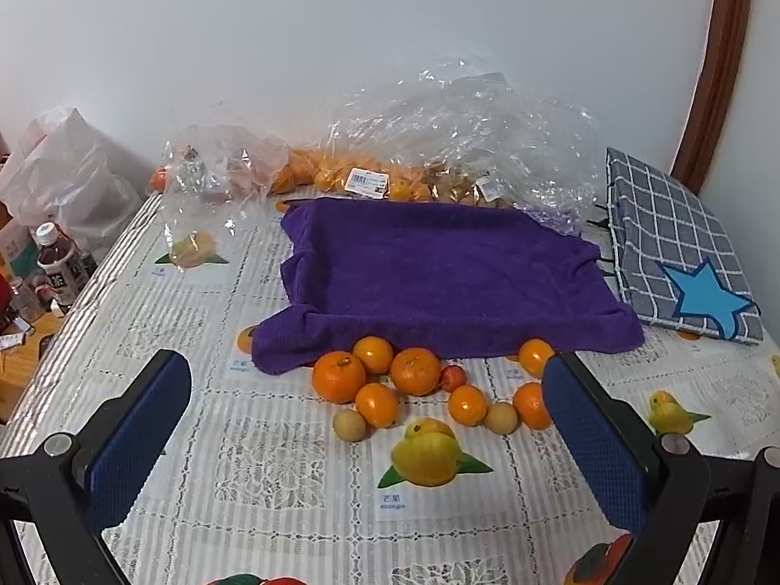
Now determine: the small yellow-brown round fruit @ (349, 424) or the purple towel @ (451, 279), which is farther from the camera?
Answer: purple towel
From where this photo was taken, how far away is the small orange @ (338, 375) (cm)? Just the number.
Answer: 31
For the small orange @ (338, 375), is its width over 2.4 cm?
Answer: yes
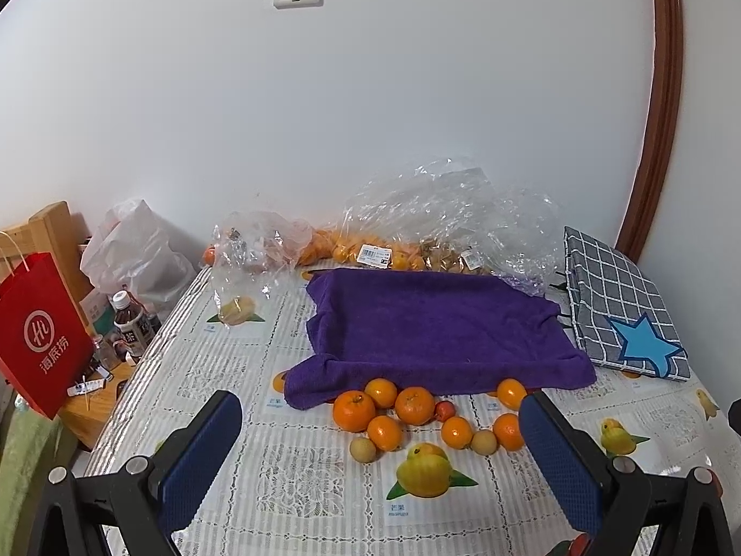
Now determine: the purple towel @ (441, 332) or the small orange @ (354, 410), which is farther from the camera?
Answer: purple towel
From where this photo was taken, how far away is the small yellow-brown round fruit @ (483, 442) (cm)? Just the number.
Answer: 29
